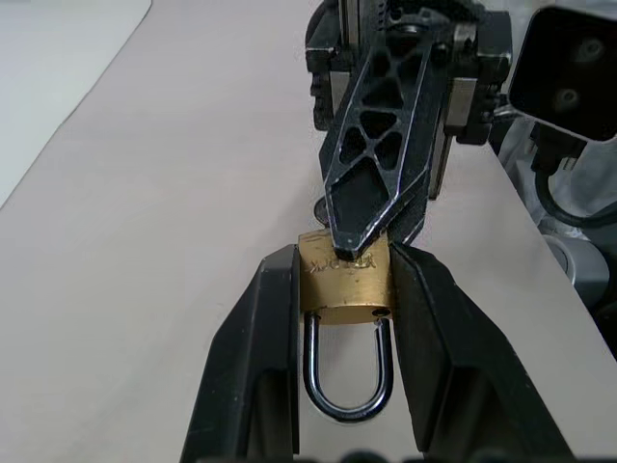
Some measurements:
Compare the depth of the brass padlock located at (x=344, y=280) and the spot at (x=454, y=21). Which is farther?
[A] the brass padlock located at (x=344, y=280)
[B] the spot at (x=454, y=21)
[B] the spot at (x=454, y=21)

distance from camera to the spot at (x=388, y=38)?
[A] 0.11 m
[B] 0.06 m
[A] 0.11 m

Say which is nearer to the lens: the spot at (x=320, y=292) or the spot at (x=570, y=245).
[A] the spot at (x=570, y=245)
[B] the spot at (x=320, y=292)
[B] the spot at (x=320, y=292)

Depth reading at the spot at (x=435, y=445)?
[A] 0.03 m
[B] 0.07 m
[B] 0.07 m

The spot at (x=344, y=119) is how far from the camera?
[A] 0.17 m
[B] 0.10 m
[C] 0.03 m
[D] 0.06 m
[B] 0.10 m

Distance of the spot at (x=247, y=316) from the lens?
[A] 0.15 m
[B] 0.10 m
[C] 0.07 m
[C] 0.07 m

